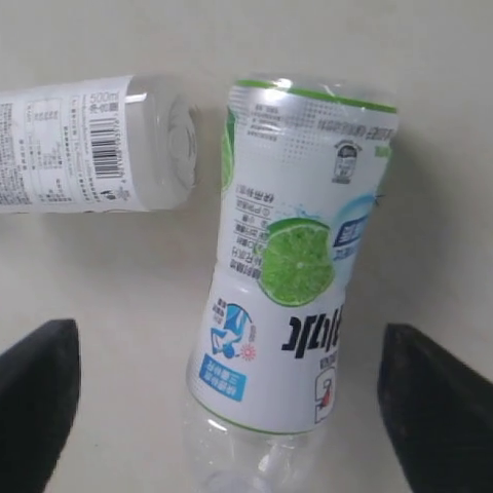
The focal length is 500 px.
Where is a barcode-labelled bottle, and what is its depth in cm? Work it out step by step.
Location: (59, 144)
Opposite edges: (47, 86), (51, 211)
Size in the image = sqrt((51 - 47)^2 + (211 - 86)^2) = 125 px
Actual size ≈ 5.6 cm
Depth = focal length * actual size / size in the image = 500 * 5.6 / 125 = 22.4 cm
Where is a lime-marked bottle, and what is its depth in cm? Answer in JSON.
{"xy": [299, 267], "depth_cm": 19.5}
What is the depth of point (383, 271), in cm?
24.6
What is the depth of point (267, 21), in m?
0.25
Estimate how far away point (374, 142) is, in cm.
18.6
